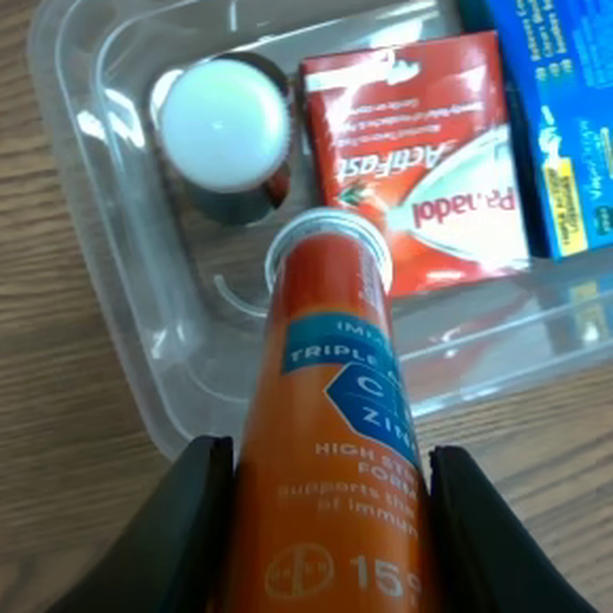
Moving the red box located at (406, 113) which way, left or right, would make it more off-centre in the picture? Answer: right
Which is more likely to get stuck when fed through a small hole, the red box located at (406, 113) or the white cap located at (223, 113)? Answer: the red box
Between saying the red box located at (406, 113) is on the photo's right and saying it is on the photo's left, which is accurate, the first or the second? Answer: the first
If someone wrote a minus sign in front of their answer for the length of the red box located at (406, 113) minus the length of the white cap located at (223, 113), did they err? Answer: yes
